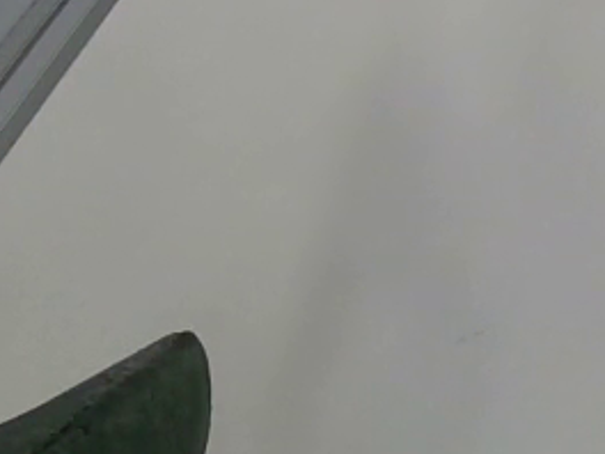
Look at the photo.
Seen from the camera, the spot at pixel (x=473, y=17) lies at a depth of 36 cm.
The spot at pixel (x=388, y=278) has a depth from the camera of 30 cm.
From the lens, the spot at pixel (x=269, y=292) is about 31 cm away.
In this photo, of the spot at pixel (x=108, y=60) and the spot at pixel (x=184, y=244), the one closer to the camera is the spot at pixel (x=184, y=244).
The spot at pixel (x=452, y=189) lies at a distance from the spot at pixel (x=388, y=278) of about 4 cm.
